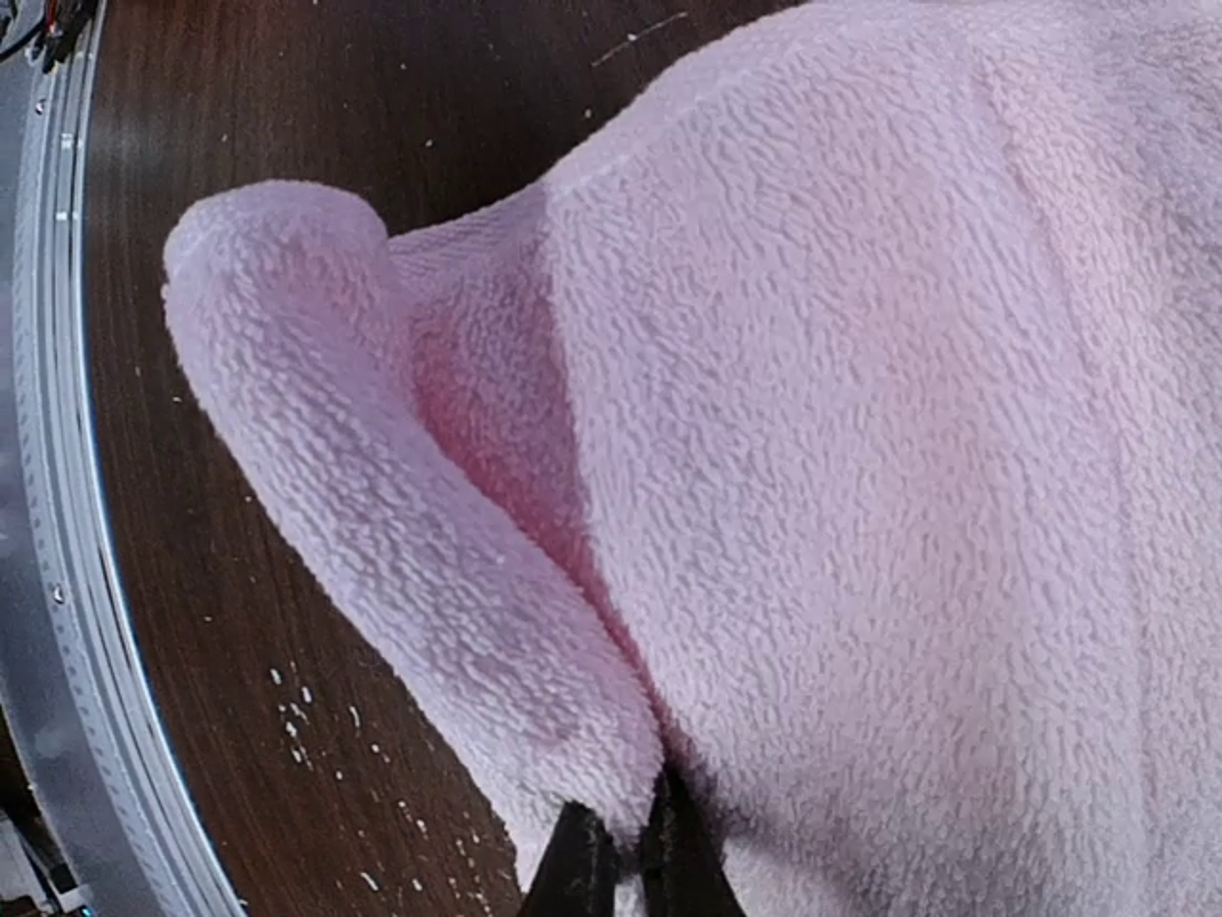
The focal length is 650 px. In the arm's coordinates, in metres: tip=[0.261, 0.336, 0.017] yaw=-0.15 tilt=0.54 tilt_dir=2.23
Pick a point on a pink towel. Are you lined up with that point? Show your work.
Pink towel: at (778, 449)
Where the gripper would land: (635, 796)
Offset right in the picture ≈ 0.022 m
Offset up in the picture ≈ 0.055 m
Picture right, in the arm's axes = (cos(yaw), sin(yaw)) = (cos(-0.15), sin(-0.15)) = (0.989, -0.149)
Picture up, in the arm's axes = (-sin(yaw), cos(yaw)) = (0.149, 0.989)
Move = offset right · picture right + offset up · picture up = 0.022 · (0.989, -0.149) + 0.055 · (0.149, 0.989) = (0.030, 0.051) m
Goal = tip + move = (0.261, 0.336) + (0.030, 0.051) = (0.291, 0.387) m
Length of the move = √(0.030² + 0.051²) = 0.059 m
Lined up (within 0.02 m)? 0.059 ≥ 0.02, so no
